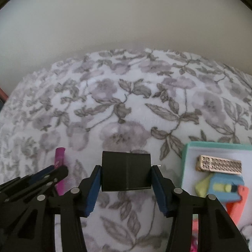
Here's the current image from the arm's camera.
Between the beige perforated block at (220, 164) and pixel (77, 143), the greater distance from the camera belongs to pixel (77, 143).
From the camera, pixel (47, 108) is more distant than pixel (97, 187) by 0.17 metres.
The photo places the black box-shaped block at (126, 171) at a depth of 0.11 metres.
